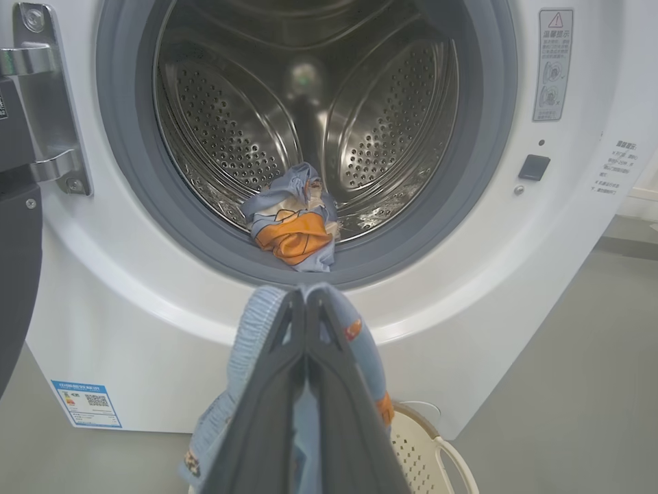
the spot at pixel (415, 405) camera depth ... 47 cm.
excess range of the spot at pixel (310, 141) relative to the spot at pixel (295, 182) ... 25 cm.
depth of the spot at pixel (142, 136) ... 28 cm.
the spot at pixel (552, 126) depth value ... 30 cm.
